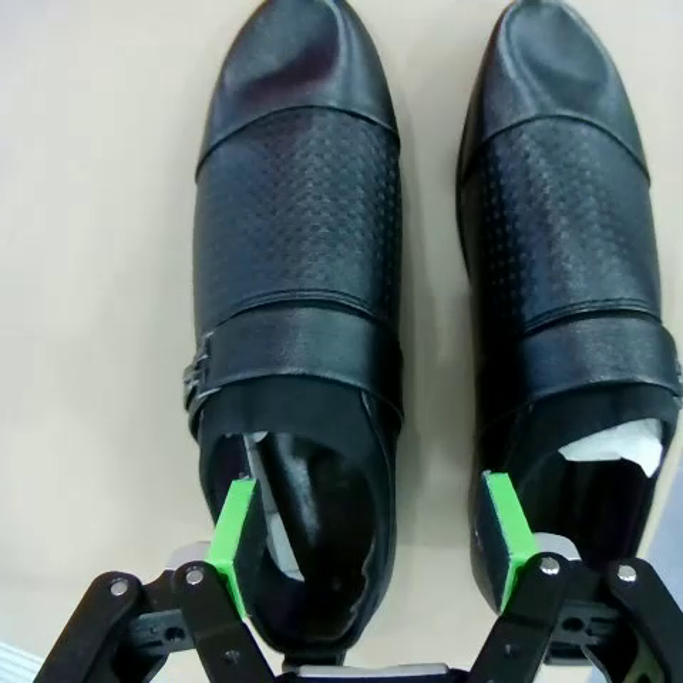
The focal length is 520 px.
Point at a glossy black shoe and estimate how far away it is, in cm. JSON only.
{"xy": [293, 377], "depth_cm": 14.6}
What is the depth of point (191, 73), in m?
0.208
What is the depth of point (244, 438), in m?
0.151
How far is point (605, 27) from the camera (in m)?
0.196
